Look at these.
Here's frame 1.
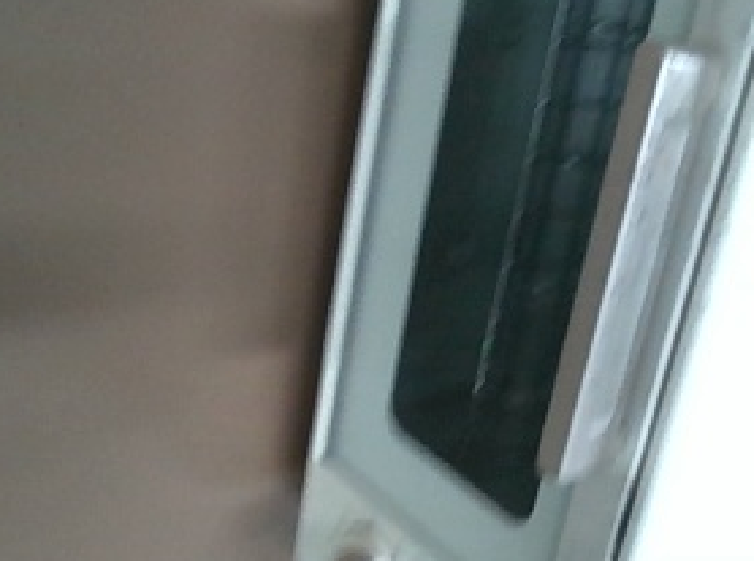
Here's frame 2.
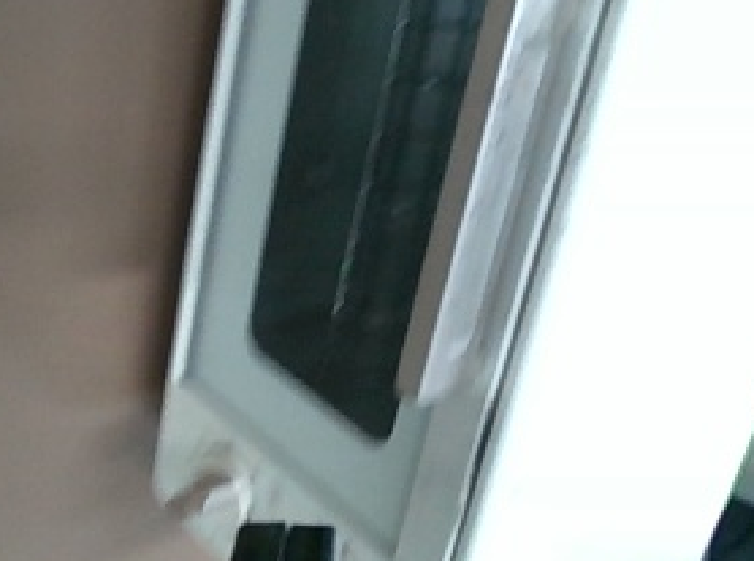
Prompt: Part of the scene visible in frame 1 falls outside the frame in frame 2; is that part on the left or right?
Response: Left.

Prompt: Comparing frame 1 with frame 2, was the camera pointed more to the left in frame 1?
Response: Yes.

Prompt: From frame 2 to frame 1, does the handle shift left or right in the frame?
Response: Right.

